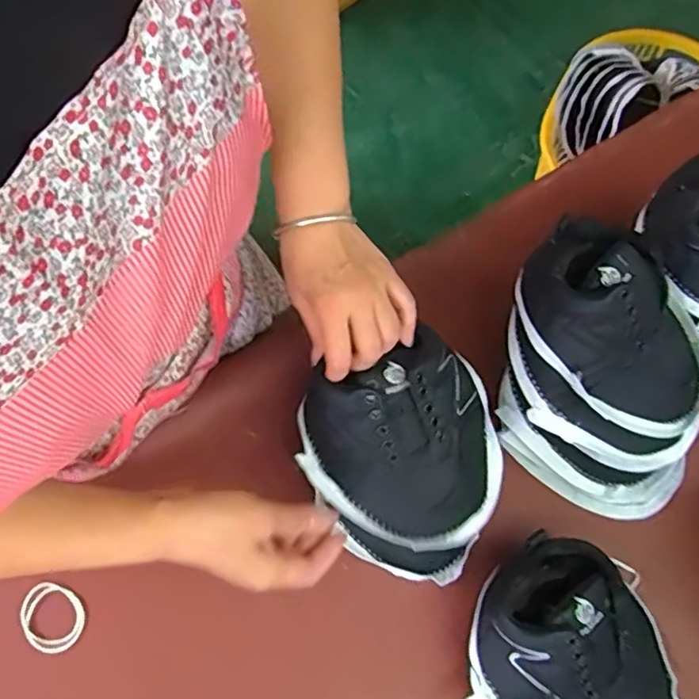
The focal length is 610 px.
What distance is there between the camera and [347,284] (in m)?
0.467

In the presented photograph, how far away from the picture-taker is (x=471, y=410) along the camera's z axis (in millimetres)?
543

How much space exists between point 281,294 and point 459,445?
0.292m

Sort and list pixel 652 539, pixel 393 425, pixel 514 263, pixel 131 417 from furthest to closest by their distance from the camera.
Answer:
pixel 514 263 > pixel 652 539 > pixel 393 425 > pixel 131 417

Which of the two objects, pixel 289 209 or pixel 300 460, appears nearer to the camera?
pixel 289 209

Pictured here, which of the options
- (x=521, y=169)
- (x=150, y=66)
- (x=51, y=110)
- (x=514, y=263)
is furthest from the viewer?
(x=521, y=169)

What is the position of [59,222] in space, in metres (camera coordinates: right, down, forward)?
(-0.105, -0.046, 0.222)

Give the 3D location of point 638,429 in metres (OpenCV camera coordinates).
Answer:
(0.245, 0.068, 0.521)

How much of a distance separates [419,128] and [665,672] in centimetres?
142.9

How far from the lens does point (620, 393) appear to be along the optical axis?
1.693 feet

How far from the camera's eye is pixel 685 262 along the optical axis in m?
0.550

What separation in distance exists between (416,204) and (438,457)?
1.145 metres

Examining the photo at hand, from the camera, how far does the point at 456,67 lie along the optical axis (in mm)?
1713

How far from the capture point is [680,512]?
2.004 feet

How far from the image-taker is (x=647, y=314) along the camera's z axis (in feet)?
1.669

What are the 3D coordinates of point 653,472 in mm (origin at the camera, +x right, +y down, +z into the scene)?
(282, 114, 569)

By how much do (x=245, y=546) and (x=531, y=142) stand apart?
140.6 cm

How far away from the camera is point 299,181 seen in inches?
18.67

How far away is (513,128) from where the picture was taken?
1586 millimetres

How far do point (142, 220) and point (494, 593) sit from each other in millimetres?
396

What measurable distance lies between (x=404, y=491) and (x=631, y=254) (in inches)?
10.69

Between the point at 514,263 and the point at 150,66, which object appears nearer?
the point at 150,66

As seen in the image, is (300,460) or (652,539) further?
(652,539)
